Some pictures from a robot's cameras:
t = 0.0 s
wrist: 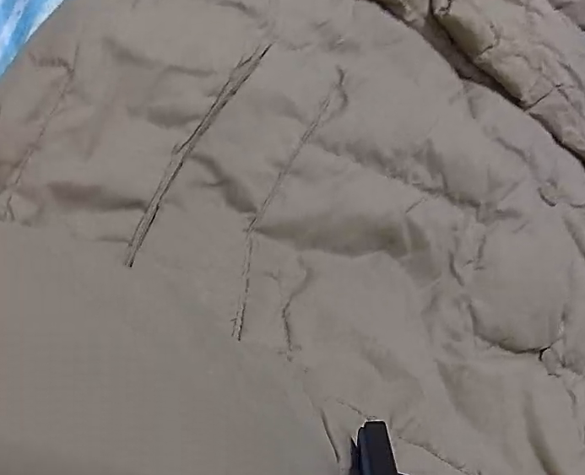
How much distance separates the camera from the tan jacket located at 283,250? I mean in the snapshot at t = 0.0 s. Approx. 19 centimetres
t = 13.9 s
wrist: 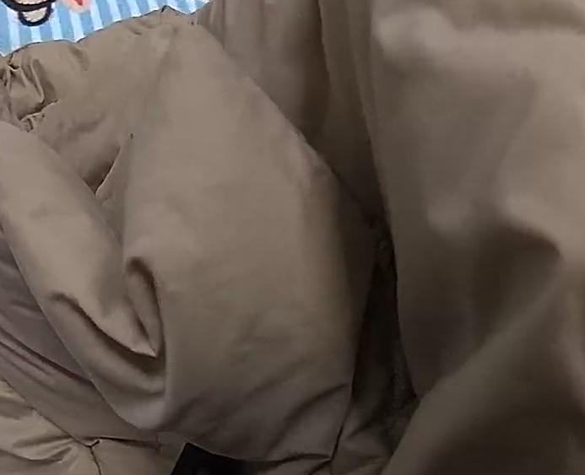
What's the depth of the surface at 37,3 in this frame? Approx. 31 centimetres
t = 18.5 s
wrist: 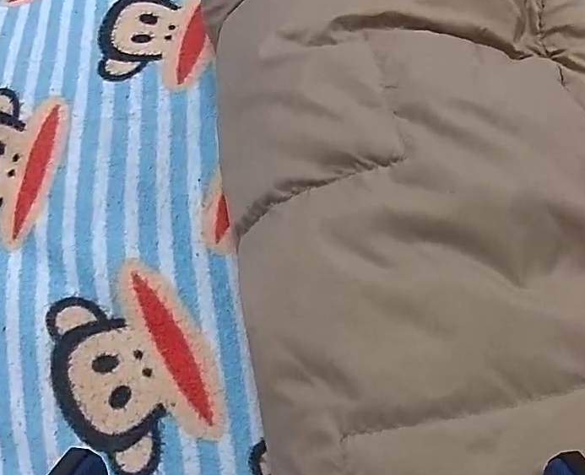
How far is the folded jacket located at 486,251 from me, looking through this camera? Approx. 13 centimetres
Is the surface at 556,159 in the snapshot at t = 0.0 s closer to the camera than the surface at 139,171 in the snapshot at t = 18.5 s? No
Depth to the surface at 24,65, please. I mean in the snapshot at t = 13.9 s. Approx. 26 centimetres
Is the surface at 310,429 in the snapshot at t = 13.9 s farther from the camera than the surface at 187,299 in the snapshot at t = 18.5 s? No
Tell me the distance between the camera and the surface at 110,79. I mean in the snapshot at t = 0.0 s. Approx. 17 centimetres
